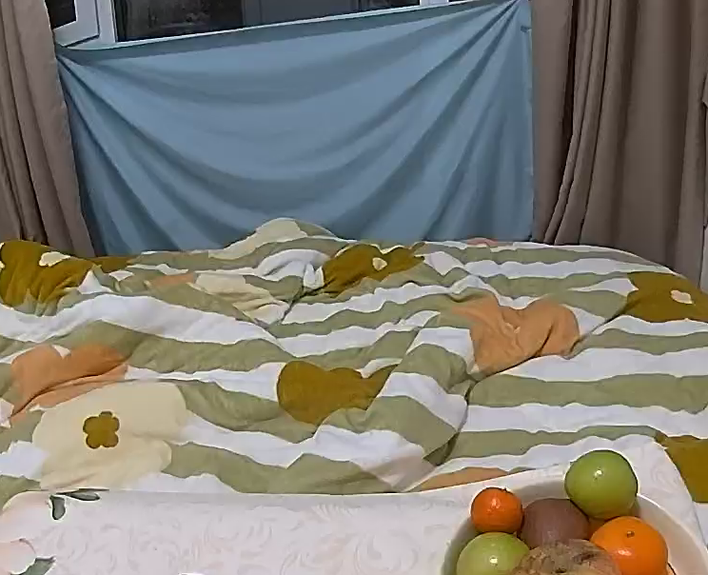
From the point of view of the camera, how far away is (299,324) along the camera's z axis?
1.16m

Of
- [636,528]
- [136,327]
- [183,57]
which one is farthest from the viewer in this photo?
[183,57]

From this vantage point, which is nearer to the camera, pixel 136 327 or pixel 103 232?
pixel 136 327

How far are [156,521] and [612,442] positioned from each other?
1.809 feet

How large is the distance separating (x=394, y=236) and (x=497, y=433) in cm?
96.1

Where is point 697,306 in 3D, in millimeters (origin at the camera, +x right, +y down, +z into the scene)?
(684, 8, 1039)

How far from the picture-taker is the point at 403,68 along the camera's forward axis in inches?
58.61

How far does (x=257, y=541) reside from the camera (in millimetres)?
436

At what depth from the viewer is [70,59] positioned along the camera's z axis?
150.8 centimetres

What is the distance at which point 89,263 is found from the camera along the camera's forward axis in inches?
46.41

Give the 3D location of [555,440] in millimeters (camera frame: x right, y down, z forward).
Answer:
(275, 204, 748)

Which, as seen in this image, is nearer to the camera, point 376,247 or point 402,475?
point 402,475

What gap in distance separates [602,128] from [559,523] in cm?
119.5

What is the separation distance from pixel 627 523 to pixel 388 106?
1.36m

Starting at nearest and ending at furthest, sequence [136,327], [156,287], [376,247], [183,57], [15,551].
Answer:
[15,551]
[136,327]
[156,287]
[376,247]
[183,57]

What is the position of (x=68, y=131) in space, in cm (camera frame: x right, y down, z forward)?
(-80.1, -47.4, 147.1)

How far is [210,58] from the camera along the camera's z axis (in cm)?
151.1

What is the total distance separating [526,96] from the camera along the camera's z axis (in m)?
1.48

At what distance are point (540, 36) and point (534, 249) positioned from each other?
0.53 m

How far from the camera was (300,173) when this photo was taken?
1.64 meters

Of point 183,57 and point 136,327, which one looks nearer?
point 136,327

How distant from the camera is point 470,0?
1388mm

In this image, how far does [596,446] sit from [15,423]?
969 mm
